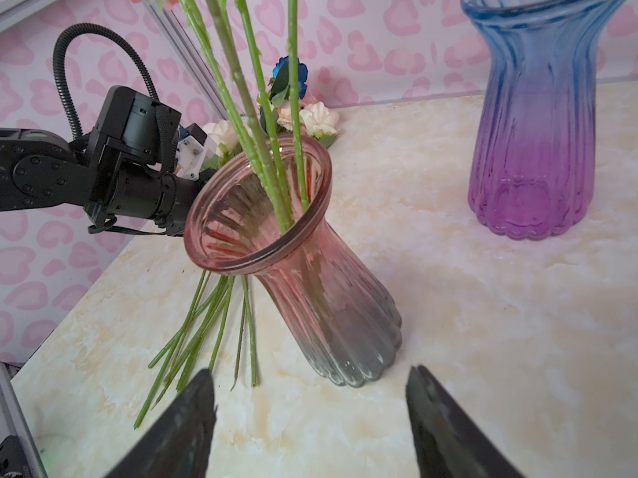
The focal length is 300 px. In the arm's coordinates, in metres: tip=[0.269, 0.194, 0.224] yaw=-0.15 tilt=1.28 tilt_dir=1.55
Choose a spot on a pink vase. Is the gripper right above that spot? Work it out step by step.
Pink vase: pixel (333, 303)
Going straight down, the gripper lands at: (418, 468)
Offset right in the image ≈ -0.020 m
Offset up in the image ≈ 0.079 m
Image right, in the arm's axes = (cos(yaw), sin(yaw)) = (cos(-0.15), sin(-0.15)) = (0.989, -0.149)
Image up, in the arm's axes = (-sin(yaw), cos(yaw)) = (0.149, 0.989)
Move = offset right × image right + offset up × image up = -0.020 × (0.989, -0.149) + 0.079 × (0.149, 0.989) = (-0.008, 0.081) m
Target = tip + move = (0.269, 0.194) + (-0.008, 0.081) = (0.261, 0.275) m
Length of the move = √((-0.008)² + 0.081²) = 0.081 m
Lined up (within 0.02 m)? 0.081 ≥ 0.02, so no
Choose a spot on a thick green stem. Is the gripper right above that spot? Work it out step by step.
Thick green stem: pixel (301, 174)
Going straight down, the gripper lands at: (418, 468)
Offset right in the image ≈ -0.008 m
Offset up in the image ≈ 0.122 m
Image right, in the arm's axes = (cos(yaw), sin(yaw)) = (cos(-0.15), sin(-0.15)) = (0.989, -0.149)
Image up, in the arm's axes = (-sin(yaw), cos(yaw)) = (0.149, 0.989)
Move = offset right × image right + offset up × image up = -0.008 × (0.989, -0.149) + 0.122 × (0.149, 0.989) = (0.010, 0.122) m
Target = tip + move = (0.269, 0.194) + (0.010, 0.122) = (0.279, 0.316) m
Length of the move = √(0.010² + 0.122²) = 0.122 m
Lined up (within 0.02 m)? 0.122 ≥ 0.02, so no
